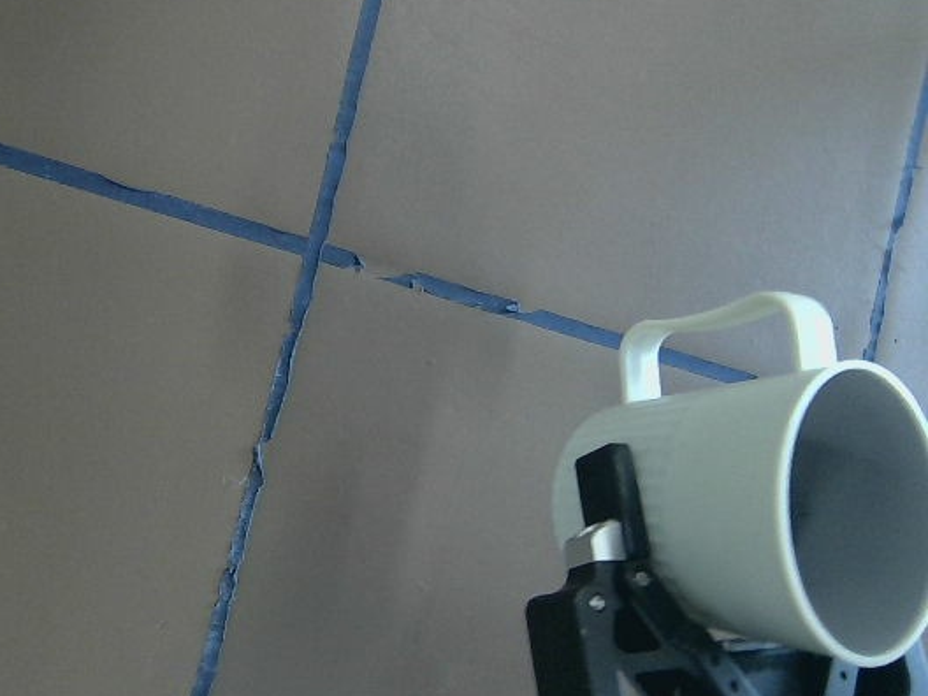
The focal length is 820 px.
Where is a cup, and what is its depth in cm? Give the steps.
Pixel: (784, 482)
Edges: (701, 620), (838, 362)
Size in pixels = √((838 - 701)² + (620 - 362)²) = 292 px
Actual size ≈ 8.3 cm
Depth = focal length · actual size / size in pixels = 820 · 8.3 / 292 = 23.3 cm
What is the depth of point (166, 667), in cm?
41.3
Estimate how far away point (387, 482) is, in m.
0.448
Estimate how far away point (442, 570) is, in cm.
46.1
